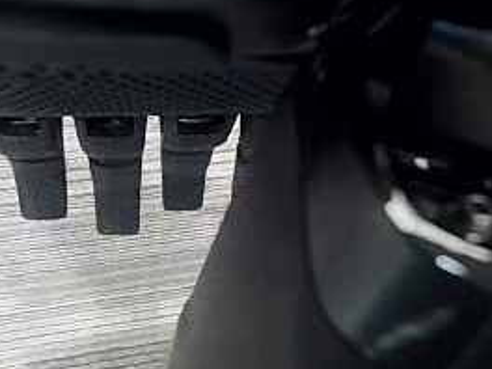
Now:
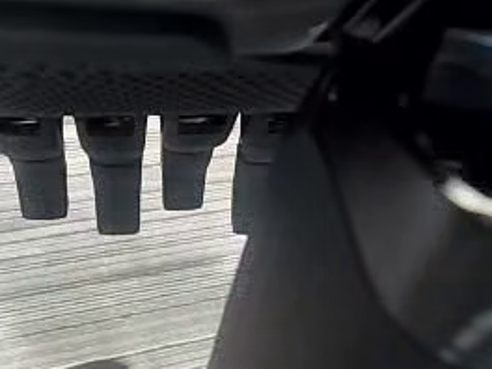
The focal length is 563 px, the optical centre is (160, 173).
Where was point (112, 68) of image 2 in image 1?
on the gripper
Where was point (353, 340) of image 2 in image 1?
on the gripper
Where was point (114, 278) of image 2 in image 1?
hidden
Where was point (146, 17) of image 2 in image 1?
on the gripper
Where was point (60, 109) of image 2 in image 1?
on the gripper
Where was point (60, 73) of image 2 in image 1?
on the gripper
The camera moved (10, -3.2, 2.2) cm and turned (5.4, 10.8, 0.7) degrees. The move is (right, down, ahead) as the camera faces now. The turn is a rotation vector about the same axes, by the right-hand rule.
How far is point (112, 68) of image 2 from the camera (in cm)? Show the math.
In image 1: it moves with the camera, so can't triangulate
Estimated depth: about 7.3 cm
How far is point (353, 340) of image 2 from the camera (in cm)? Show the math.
In image 1: it moves with the camera, so can't triangulate
Estimated depth: about 6.3 cm
